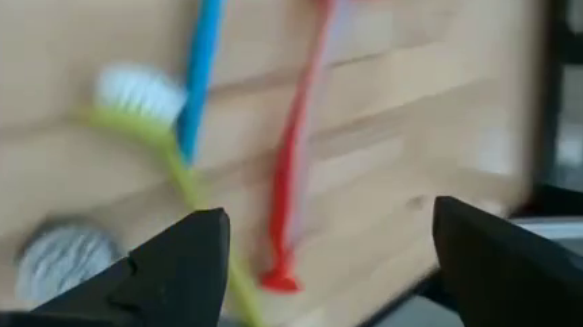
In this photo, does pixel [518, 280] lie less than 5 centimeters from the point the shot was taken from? No
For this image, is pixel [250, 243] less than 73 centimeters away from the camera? Yes
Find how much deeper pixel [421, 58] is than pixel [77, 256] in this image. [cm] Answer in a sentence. The offset in depth of pixel [421, 58] relative to pixel [77, 256] is 19.4 centimeters.
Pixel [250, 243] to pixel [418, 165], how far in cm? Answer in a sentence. Pixel [418, 165] lies at a distance from pixel [250, 243] of about 19.6 centimeters.
